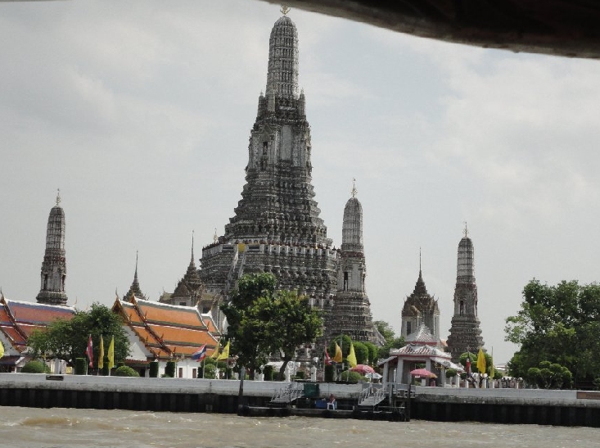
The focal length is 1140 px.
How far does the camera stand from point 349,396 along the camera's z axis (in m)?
53.3

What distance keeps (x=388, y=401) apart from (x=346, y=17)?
4978 cm

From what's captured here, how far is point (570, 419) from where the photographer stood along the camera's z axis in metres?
50.0

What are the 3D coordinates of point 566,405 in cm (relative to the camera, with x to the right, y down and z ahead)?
(1168, 794, 5030)

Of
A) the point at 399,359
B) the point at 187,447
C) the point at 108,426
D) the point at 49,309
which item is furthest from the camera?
the point at 49,309

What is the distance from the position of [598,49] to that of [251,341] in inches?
2422

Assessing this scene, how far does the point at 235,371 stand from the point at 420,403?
1784cm

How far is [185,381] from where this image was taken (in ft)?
179

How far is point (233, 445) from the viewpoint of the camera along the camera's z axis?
35597 millimetres

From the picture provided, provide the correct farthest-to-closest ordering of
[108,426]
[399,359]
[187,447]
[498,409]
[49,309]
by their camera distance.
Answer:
[49,309]
[399,359]
[498,409]
[108,426]
[187,447]

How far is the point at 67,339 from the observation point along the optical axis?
6492cm

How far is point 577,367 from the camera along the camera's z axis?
6151 cm

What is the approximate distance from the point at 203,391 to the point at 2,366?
21478mm

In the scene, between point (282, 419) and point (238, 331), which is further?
point (238, 331)

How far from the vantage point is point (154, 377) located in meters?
57.1

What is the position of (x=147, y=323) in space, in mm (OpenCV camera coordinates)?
(-9534, 6253, 71573)

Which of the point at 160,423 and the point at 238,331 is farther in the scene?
the point at 238,331

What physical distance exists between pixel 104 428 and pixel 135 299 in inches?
1206

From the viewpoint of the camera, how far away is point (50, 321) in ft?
243

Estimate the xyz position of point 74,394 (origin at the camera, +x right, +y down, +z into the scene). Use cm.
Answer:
(-1080, 817, 5477)

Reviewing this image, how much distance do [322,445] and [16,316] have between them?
4109cm

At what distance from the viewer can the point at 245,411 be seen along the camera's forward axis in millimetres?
49337
